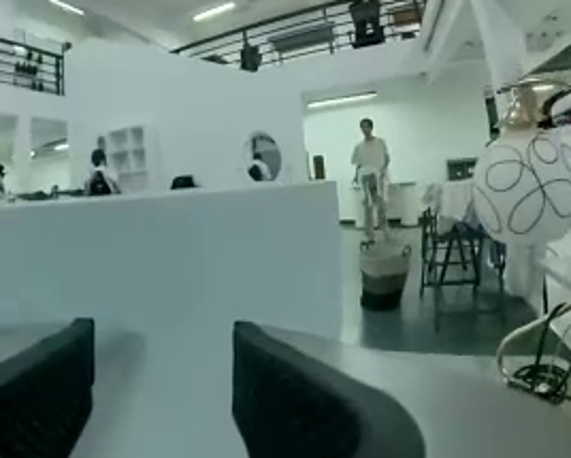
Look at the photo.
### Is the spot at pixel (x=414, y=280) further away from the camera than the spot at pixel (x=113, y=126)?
no

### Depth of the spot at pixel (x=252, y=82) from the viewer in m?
3.52 m

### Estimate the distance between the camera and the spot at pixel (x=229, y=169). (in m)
3.71 m

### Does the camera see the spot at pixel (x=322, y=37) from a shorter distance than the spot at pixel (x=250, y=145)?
no

